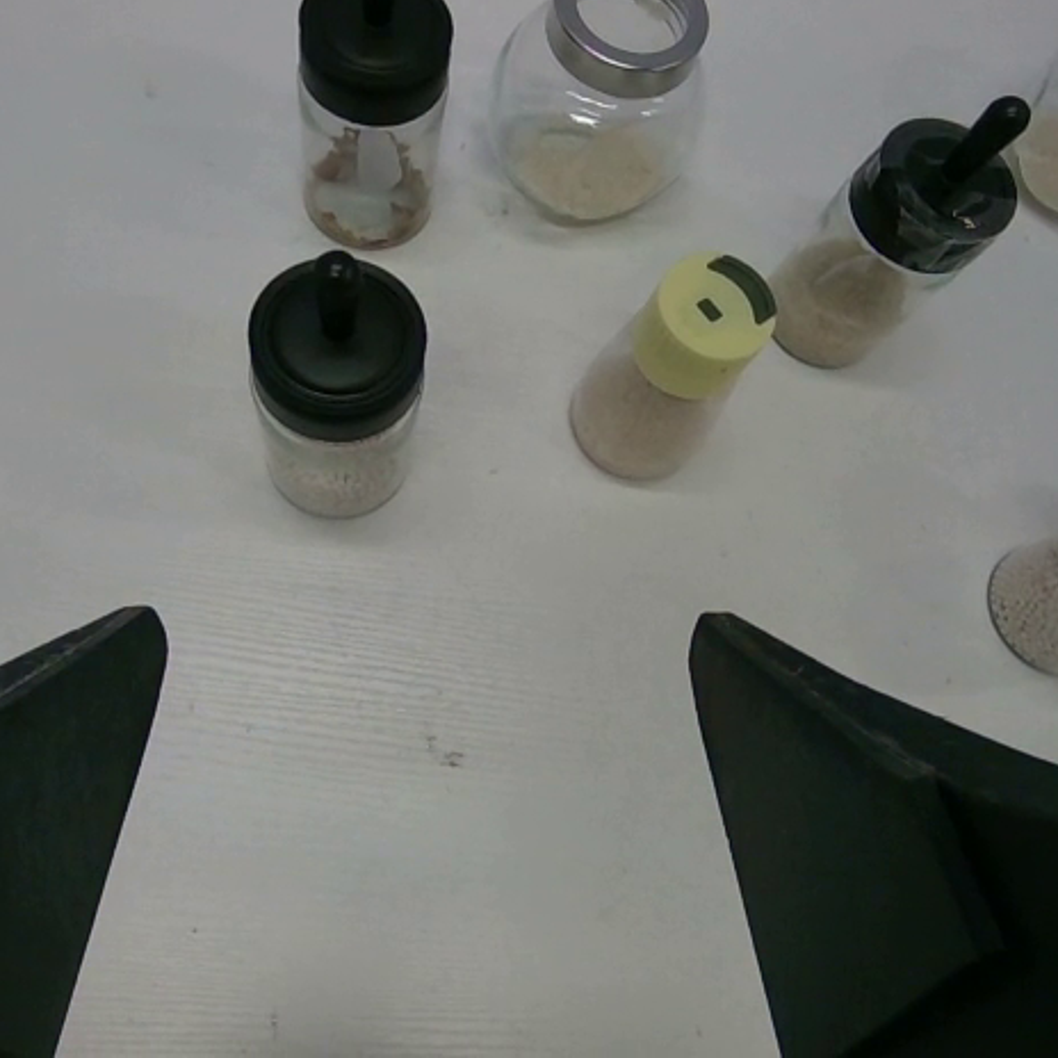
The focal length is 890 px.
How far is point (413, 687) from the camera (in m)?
0.376
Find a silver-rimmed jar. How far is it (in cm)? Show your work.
Position in the image: (598, 76)
Edge pixels: (495, 93), (703, 93)
Span in the image = 703 - 495 = 208 px
Actual span ≈ 9.4 cm
Depth = focal length · actual span / span in the image = 890 · 9.4 / 208 = 40.2 cm
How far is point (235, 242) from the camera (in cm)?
43.1
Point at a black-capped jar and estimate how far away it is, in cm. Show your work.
Position in the image: (336, 334)
Edge pixels: (254, 384), (420, 384)
Span in the image = 420 - 254 = 166 px
Actual span ≈ 5.6 cm
Depth = focal length · actual span / span in the image = 890 · 5.6 / 166 = 30.0 cm
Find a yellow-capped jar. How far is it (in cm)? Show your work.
Position in the image: (648, 397)
Edge pixels: (622, 329), (724, 402)
Span in the image = √((724 - 622)² + (402 - 329)²) = 125 px
Actual span ≈ 4.9 cm
Depth = focal length · actual span / span in the image = 890 · 4.9 / 125 = 34.9 cm
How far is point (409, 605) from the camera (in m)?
0.387
